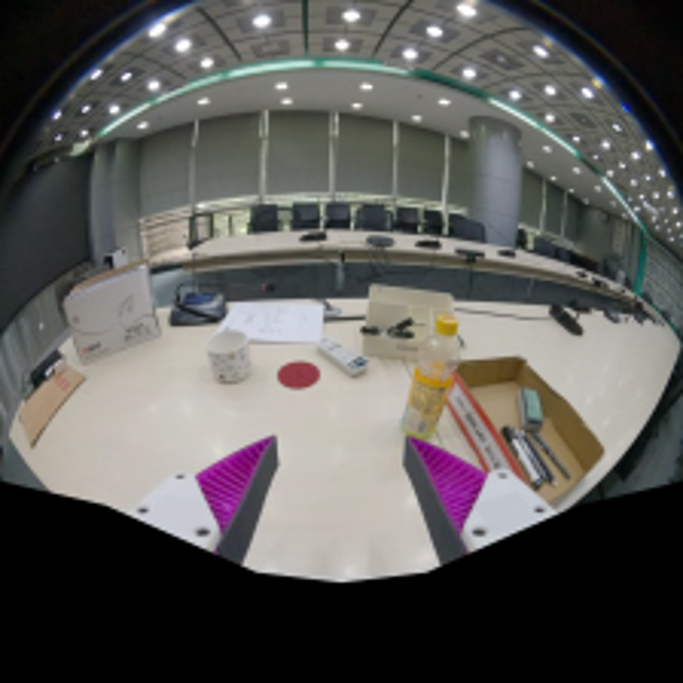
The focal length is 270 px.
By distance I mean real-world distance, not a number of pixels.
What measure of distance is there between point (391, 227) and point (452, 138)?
3.071 m

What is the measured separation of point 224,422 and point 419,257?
1.800 metres

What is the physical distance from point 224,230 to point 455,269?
4423 millimetres

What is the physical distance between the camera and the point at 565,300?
275.5 cm

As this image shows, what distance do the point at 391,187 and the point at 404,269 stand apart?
162.99 inches

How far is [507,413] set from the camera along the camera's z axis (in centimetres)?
45.5

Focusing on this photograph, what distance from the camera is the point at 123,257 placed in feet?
9.703

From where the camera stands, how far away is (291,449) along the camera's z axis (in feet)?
1.290

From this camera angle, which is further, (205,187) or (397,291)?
(205,187)

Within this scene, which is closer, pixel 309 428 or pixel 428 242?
pixel 309 428

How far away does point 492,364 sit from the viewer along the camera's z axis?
0.511 metres

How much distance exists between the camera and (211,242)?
2.223m

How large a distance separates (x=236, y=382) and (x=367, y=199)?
5574mm

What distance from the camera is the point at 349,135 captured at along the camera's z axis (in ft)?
13.906

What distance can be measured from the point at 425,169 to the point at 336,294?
4.789m

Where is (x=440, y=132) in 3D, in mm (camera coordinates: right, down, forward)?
(2328, -4906, 4461)

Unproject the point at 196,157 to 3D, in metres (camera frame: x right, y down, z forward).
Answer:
(-2.805, -3.549, 3.594)

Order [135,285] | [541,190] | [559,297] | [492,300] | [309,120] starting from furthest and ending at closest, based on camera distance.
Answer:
[541,190] > [309,120] > [559,297] > [492,300] > [135,285]

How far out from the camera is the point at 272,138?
3.901m

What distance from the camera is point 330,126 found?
13.256ft

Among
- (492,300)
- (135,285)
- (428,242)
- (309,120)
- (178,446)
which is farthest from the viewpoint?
(309,120)

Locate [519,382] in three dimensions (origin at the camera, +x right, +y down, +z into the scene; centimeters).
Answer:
(42.2, 9.9, 52.3)

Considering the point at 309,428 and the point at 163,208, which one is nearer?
the point at 309,428
